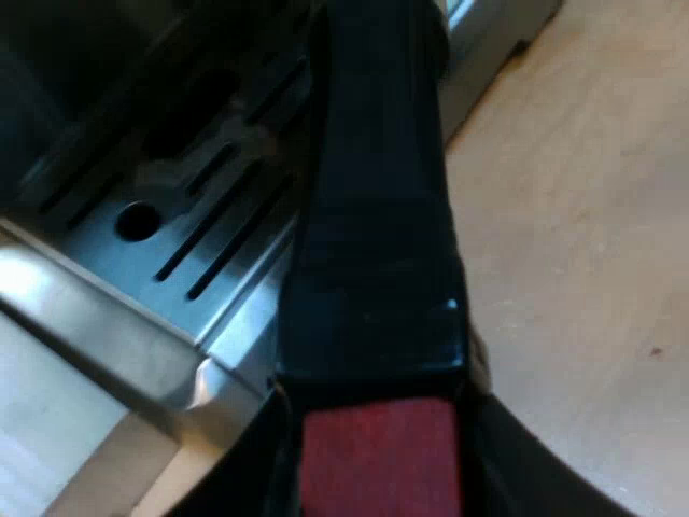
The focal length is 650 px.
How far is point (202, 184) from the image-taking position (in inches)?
10.46

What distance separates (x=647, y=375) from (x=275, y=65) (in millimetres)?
206

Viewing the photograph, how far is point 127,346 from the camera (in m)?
0.237

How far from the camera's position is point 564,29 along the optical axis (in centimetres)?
36.0

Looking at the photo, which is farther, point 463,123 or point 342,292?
point 463,123

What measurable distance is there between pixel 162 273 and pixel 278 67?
110 millimetres

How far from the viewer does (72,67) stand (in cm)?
27.5

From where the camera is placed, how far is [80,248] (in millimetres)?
257

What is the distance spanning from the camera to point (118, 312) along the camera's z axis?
24.2cm

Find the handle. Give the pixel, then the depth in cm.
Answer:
(378, 215), 9.2 cm

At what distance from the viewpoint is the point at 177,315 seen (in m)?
0.236

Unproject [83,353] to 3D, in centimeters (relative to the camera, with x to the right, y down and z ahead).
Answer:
(-9.9, 2.9, 24.1)

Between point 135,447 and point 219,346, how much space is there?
5.2 centimetres

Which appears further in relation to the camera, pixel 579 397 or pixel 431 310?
pixel 579 397

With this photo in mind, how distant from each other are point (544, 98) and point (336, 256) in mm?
283

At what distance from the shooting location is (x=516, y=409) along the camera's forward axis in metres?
0.262

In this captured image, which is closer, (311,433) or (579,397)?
(311,433)

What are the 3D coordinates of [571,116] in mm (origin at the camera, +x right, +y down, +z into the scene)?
(109, -79, 330)

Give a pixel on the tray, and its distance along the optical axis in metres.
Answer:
[183, 237], 0.253 metres
